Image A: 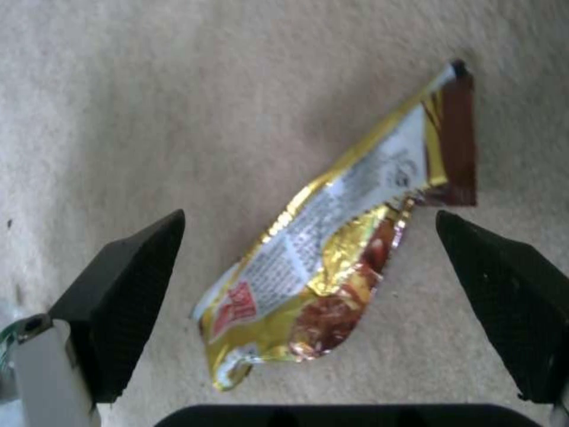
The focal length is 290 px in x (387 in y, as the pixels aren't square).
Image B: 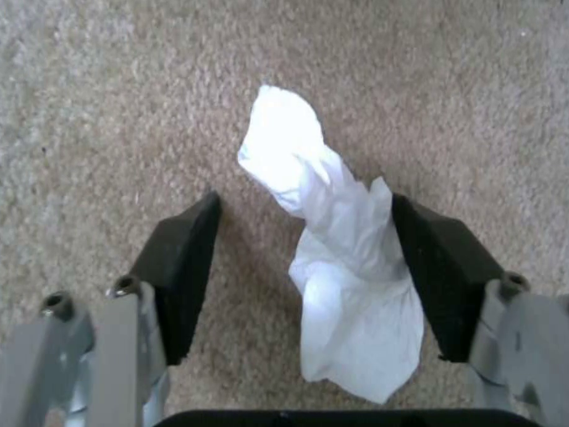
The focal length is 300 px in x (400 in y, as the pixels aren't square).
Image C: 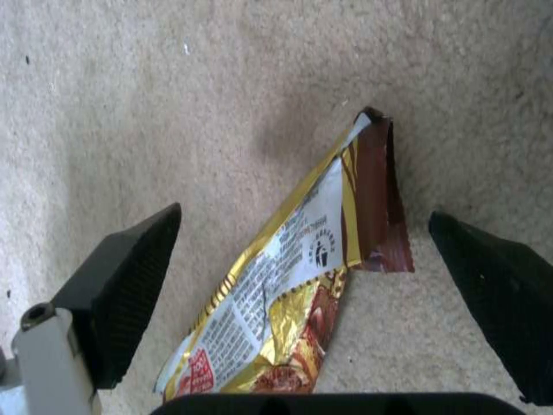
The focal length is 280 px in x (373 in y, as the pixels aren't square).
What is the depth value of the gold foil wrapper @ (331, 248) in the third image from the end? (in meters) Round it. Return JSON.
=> {"result_m": 0.20}
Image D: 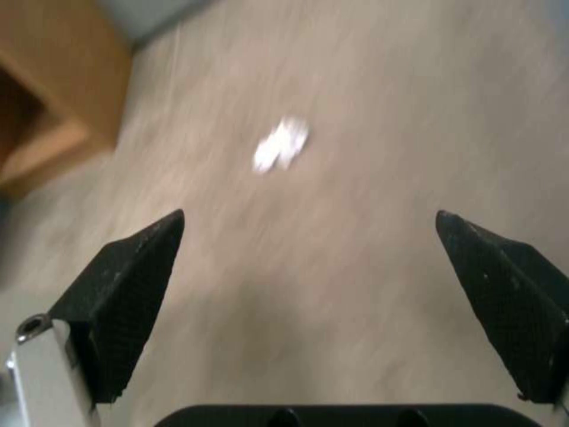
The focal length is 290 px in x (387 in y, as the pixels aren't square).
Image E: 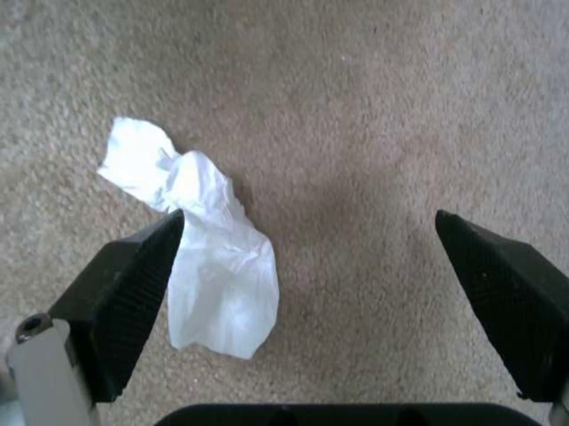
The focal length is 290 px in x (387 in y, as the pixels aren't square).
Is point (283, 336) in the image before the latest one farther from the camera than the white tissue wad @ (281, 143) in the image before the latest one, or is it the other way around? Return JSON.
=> {"result": "white tissue wad @ (281, 143) in the image before the latest one"}
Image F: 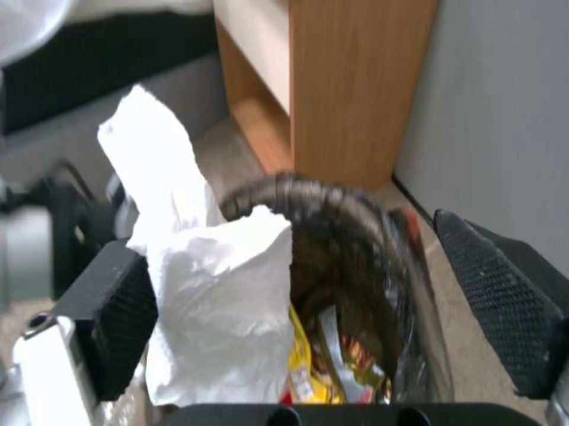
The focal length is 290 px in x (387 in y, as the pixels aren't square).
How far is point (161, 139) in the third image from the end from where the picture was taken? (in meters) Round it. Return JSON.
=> {"result_m": 0.81}
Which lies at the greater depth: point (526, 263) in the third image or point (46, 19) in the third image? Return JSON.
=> {"result": "point (46, 19) in the third image"}
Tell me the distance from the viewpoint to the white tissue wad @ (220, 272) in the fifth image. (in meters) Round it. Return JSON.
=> {"result_m": 0.16}
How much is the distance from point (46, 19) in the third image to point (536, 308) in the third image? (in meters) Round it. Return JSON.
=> {"result_m": 0.40}
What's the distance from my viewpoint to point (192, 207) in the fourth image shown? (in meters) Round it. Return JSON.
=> {"result_m": 0.67}
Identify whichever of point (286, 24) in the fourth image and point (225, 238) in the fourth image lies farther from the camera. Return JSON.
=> {"result": "point (286, 24) in the fourth image"}
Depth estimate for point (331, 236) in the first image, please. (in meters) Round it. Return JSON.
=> {"result_m": 0.20}
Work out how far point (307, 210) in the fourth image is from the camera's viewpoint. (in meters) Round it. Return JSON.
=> {"result_m": 0.55}
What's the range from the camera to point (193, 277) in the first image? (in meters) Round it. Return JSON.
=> {"result_m": 0.28}
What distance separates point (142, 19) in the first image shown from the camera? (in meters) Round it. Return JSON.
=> {"result_m": 0.28}
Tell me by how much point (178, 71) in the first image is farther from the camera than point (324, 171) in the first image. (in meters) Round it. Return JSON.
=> {"result_m": 0.06}
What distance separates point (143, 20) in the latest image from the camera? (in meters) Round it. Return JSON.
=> {"result_m": 0.72}
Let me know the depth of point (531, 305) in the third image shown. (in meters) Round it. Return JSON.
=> {"result_m": 0.07}
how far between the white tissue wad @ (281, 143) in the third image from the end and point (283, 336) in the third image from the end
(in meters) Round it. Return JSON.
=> {"result_m": 0.30}
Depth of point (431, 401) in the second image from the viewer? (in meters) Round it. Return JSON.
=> {"result_m": 0.16}
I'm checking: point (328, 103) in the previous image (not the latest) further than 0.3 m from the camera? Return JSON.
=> {"result": false}
